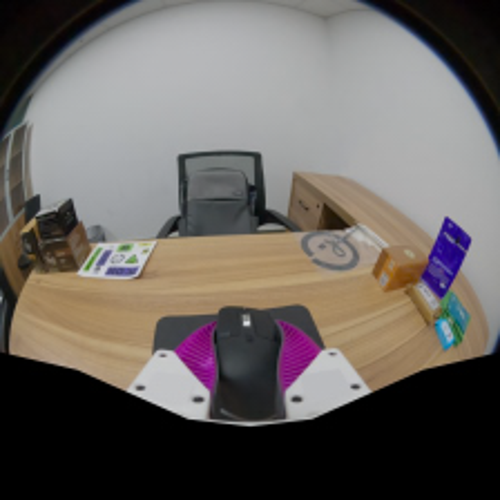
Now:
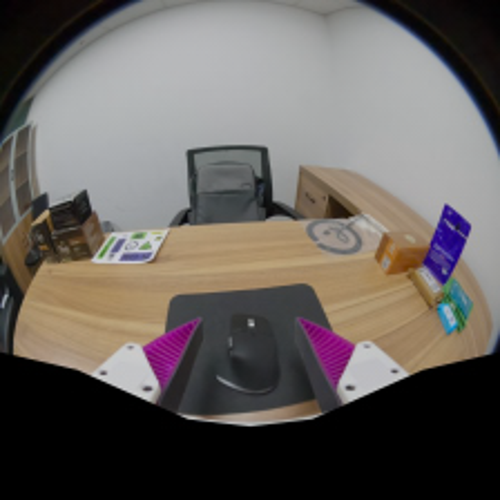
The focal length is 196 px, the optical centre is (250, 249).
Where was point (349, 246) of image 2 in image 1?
[345, 261]
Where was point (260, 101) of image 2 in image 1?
[254, 105]
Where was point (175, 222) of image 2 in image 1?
[163, 231]
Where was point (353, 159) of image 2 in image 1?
[348, 166]
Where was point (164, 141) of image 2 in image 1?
[156, 145]
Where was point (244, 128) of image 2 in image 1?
[237, 133]
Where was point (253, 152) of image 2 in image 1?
[246, 158]
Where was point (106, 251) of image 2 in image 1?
[92, 263]
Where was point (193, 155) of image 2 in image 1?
[184, 160]
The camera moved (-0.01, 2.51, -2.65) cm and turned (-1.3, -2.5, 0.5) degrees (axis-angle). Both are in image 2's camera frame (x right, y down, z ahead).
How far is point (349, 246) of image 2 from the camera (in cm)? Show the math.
In image 1: (345, 261)
Lens distortion: too large to triangulate
Depth ≈ 45.4 cm
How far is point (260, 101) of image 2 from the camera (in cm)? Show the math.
In image 1: (254, 105)
Lens distortion: too large to triangulate
Depth ≈ 117.1 cm
